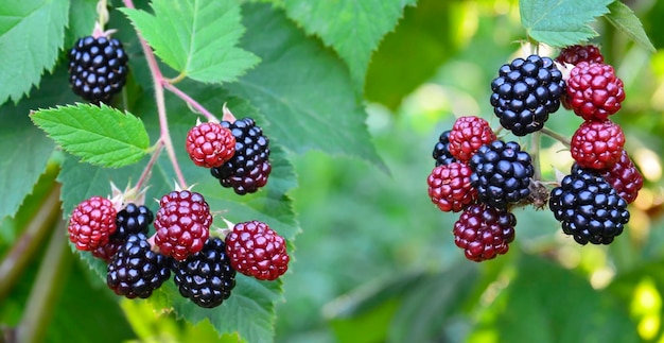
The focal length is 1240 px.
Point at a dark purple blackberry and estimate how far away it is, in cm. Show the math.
Location: (526, 93)
Endpoints: (506, 127), (547, 57)
Size in the image = sqrt((547 - 506)^2 + (127 - 57)^2) = 81 px
Physical size ≈ 2.4 cm
Distance from the camera = focal length * physical size / size in the image = 1240 * 2.4 / 81 = 36.7 cm
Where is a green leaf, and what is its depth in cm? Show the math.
Location: (95, 133)
Endpoints: (31, 116), (147, 147)
Size in the image = sqrt((147 - 31)^2 + (147 - 116)^2) = 120 px
Physical size ≈ 3.6 cm
Distance from the camera = focal length * physical size / size in the image = 1240 * 3.6 / 120 = 37.2 cm
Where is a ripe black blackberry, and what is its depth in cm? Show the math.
Location: (589, 207)
Endpoints: (560, 182), (617, 235)
Size in the image = sqrt((617 - 560)^2 + (235 - 182)^2) = 78 px
Physical size ≈ 2.3 cm
Distance from the camera = focal length * physical size / size in the image = 1240 * 2.3 / 78 = 36.6 cm
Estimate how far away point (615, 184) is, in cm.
36.7
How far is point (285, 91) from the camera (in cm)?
47.4
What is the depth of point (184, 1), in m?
0.394
